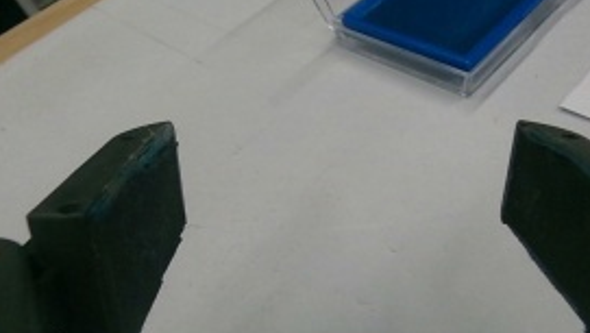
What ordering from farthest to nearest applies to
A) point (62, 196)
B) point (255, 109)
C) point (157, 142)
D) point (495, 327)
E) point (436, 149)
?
point (255, 109) > point (436, 149) > point (495, 327) > point (157, 142) > point (62, 196)

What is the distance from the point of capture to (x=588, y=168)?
80 mm

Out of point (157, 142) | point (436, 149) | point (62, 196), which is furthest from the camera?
point (436, 149)

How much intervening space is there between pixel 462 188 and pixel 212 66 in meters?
0.17

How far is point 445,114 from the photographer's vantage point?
8.53 inches

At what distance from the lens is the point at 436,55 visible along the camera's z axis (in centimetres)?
22.2

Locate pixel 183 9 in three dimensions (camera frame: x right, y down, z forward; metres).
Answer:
(-0.079, -0.112, 0.347)

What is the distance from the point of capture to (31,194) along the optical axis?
25.5cm

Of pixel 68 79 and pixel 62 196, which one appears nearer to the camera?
pixel 62 196

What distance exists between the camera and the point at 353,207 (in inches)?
7.72

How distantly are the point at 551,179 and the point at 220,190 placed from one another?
157 mm

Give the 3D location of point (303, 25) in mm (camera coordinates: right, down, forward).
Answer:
(6, -87, 295)

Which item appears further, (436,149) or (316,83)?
(316,83)

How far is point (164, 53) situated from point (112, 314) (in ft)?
0.85

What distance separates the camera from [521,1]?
0.769ft

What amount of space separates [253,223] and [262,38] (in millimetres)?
139

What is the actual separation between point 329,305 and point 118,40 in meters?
0.26

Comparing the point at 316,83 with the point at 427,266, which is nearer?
the point at 427,266

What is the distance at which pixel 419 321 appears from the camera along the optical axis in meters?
0.16

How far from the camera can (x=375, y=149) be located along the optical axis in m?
0.21

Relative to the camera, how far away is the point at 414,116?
0.22m

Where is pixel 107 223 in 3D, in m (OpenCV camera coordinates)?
(-0.030, 0.009, 0.077)

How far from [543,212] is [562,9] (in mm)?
198
